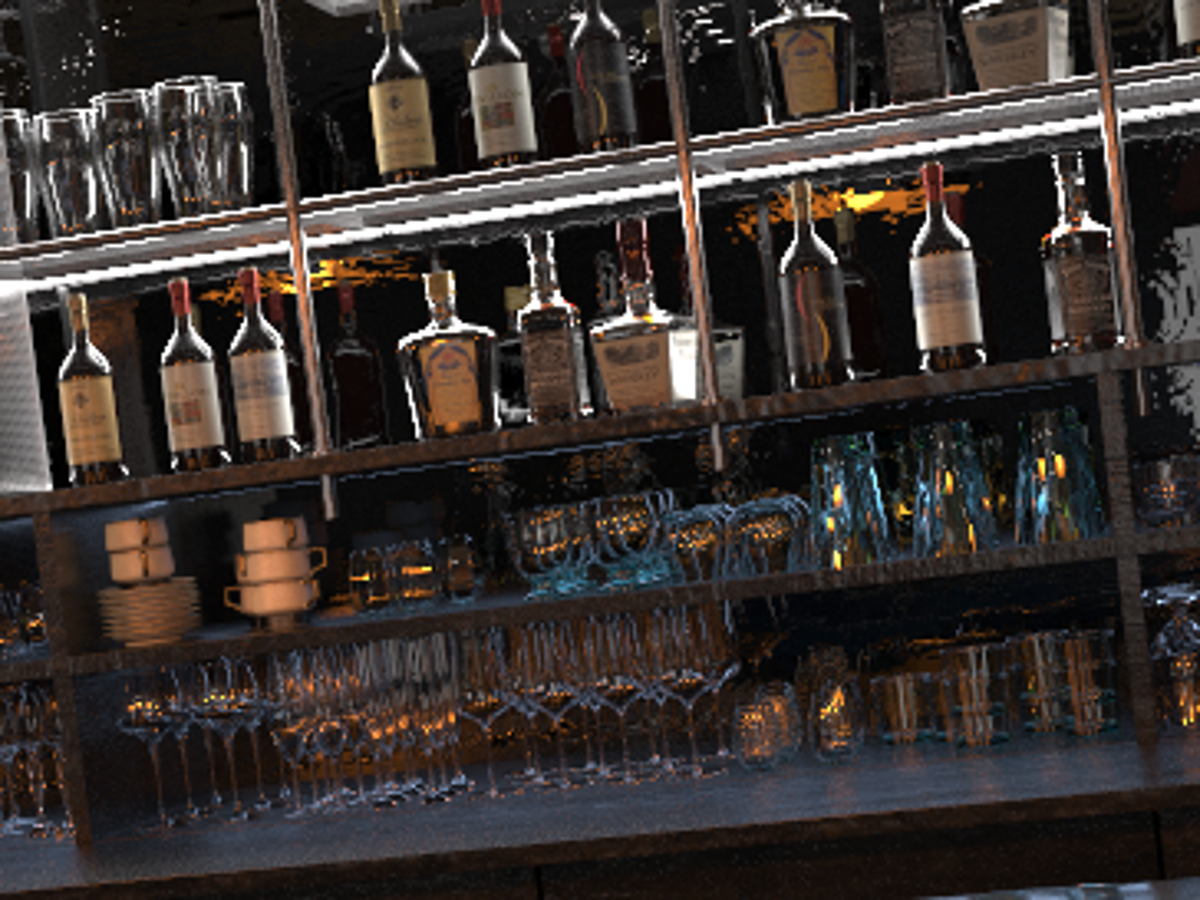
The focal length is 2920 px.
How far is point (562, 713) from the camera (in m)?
4.088
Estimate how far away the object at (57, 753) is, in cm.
447.5
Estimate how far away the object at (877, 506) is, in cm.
416.9
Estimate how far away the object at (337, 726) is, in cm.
422.2
